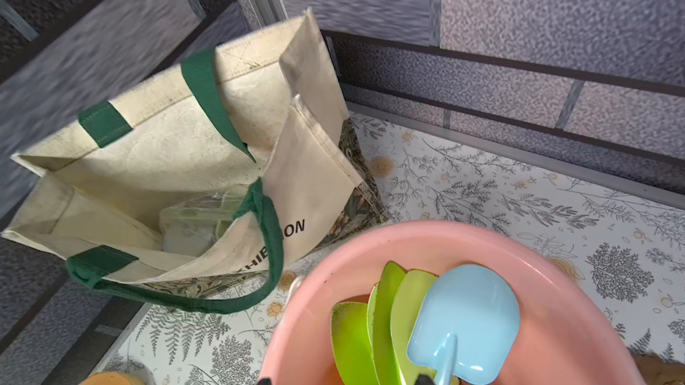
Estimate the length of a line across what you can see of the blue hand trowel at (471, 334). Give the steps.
True span ≈ 6.6 cm
Edges: (419, 310), (508, 352)
Span in the image = √((508 − 419)² + (352 − 310)²) = 98 px
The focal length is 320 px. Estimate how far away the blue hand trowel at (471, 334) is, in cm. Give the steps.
Distance from the camera = focal length × true span / span in the image = 320 × 6.6 / 98 = 21.6 cm
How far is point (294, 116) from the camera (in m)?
0.264
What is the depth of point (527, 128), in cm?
44.3
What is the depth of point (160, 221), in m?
0.417
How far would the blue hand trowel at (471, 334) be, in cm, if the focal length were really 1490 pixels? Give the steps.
Distance from the camera = focal length × true span / span in the image = 1490 × 6.6 / 98 = 100.3 cm
